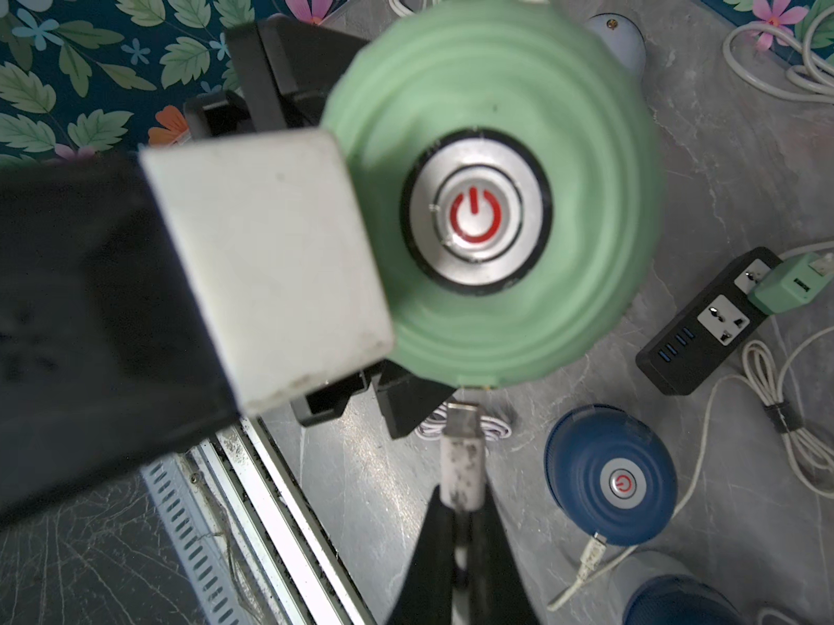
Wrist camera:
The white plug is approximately 10 mm in width.
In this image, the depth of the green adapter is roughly 288 mm.
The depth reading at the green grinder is 67 mm.
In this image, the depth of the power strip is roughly 329 mm.
